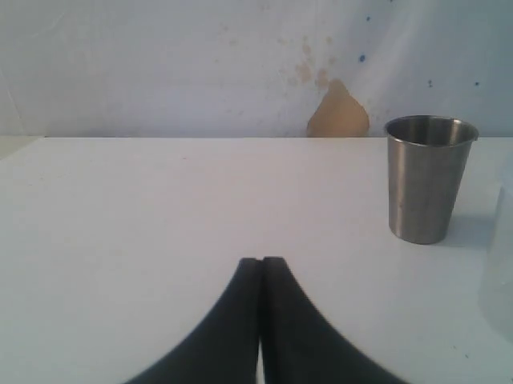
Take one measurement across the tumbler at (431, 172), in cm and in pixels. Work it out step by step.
True size ≈ 14.2 cm
Edge pixels: (431, 116), (431, 243)
Size in pixels = 243 − 116 = 127 px
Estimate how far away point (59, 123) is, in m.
0.788
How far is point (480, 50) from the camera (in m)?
0.628
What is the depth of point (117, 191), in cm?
57.8
